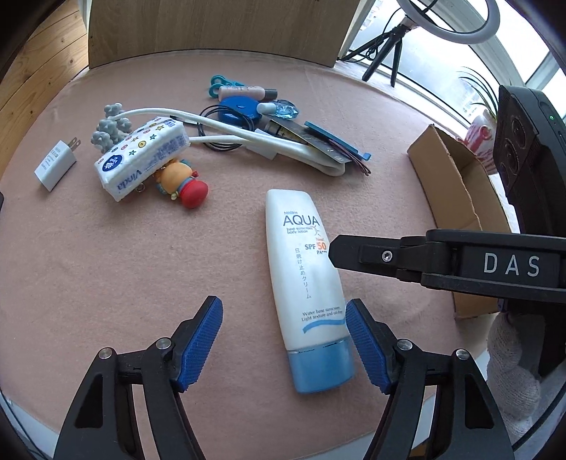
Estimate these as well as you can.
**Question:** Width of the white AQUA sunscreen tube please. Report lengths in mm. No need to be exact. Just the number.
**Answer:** 43

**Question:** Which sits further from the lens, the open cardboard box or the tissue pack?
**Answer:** open cardboard box

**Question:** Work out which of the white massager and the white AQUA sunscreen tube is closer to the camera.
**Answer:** white AQUA sunscreen tube

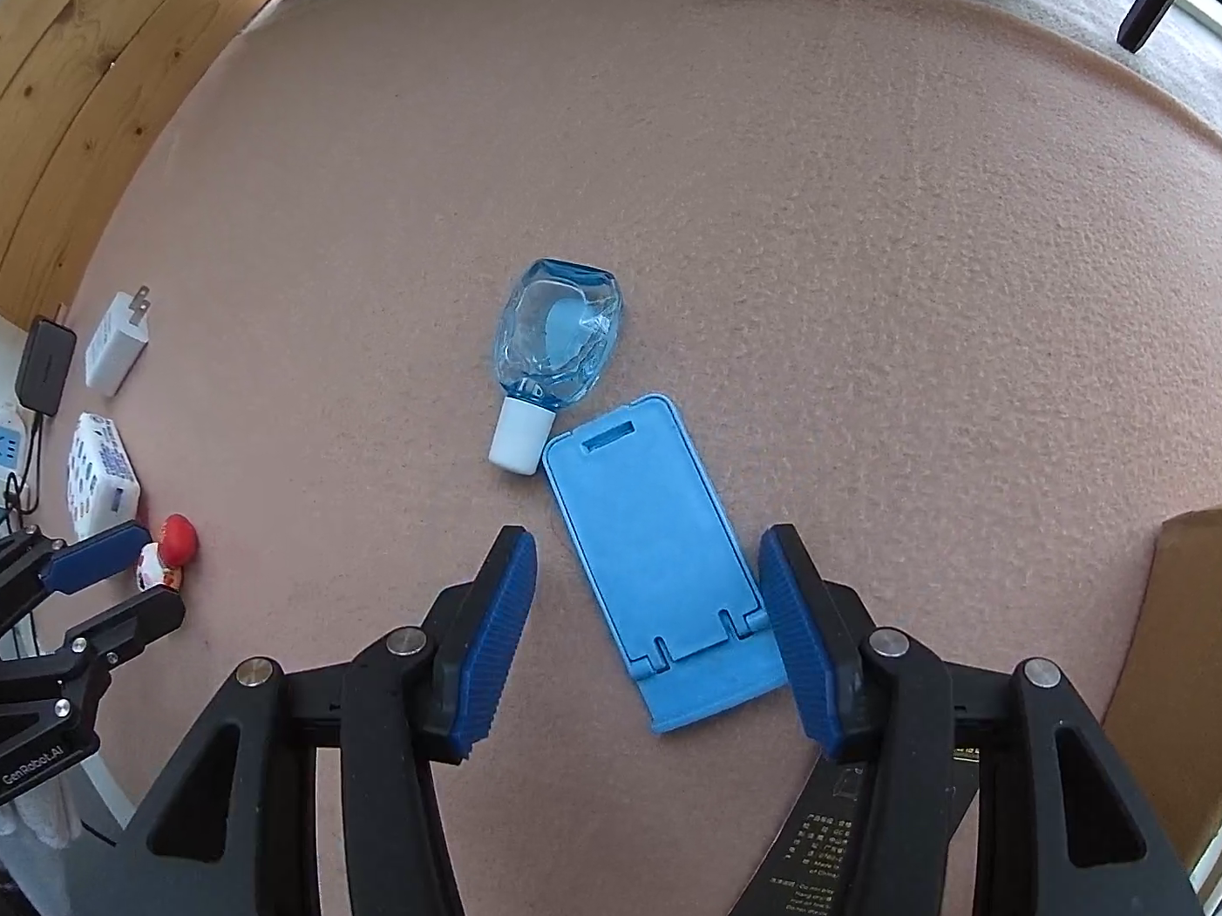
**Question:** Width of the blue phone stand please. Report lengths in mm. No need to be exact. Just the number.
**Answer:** 36

